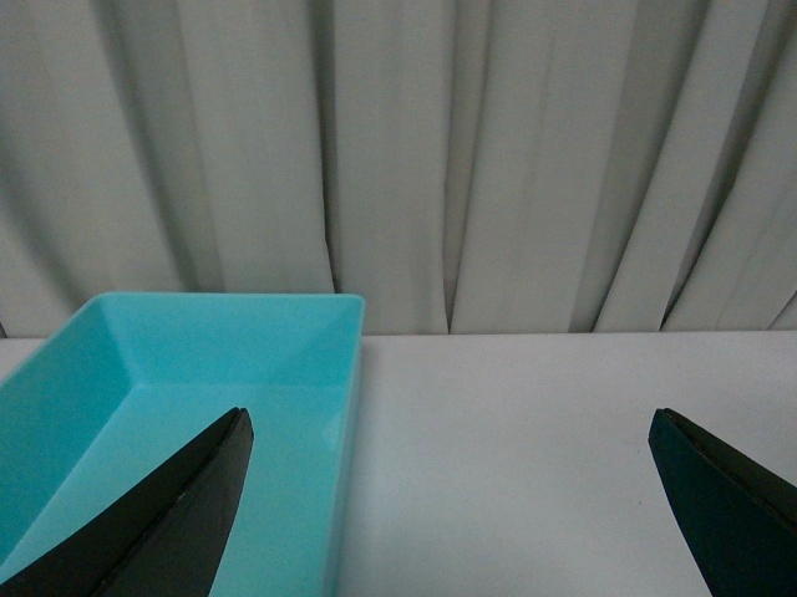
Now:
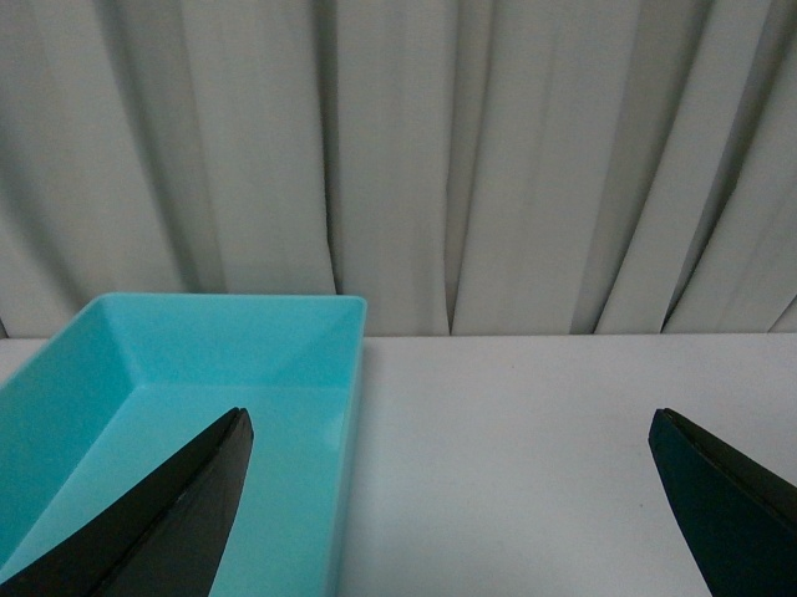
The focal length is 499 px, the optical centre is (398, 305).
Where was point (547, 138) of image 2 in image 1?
[545, 136]
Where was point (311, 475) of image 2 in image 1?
[310, 474]
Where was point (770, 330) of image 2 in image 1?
[769, 327]
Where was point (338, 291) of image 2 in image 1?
[336, 290]
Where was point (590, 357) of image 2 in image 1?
[589, 355]
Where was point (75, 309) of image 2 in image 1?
[73, 308]
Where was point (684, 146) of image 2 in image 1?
[682, 143]
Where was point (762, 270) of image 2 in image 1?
[761, 268]
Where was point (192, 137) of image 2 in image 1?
[190, 136]
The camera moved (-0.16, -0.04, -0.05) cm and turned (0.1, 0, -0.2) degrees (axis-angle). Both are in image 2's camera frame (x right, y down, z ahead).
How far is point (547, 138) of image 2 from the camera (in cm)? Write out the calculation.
Match in image 1: (545, 136)
Lens distortion: small
Corrected for the turn = (545, 136) rotated by (-0.1, 0, 0.2) degrees = (546, 137)
Disparity in x = 546 - 547 = -1 px, too small to triangulate
Estimated depth ≈ 43.2 cm
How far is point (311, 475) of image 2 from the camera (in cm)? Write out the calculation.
Match in image 1: (310, 474)
Lens distortion: small
Corrected for the turn = (310, 474) rotated by (-0.1, 0, 0.2) degrees = (309, 475)
Disparity in x = 309 - 311 = -2 px, too small to triangulate
Estimated depth ≈ 40.0 cm
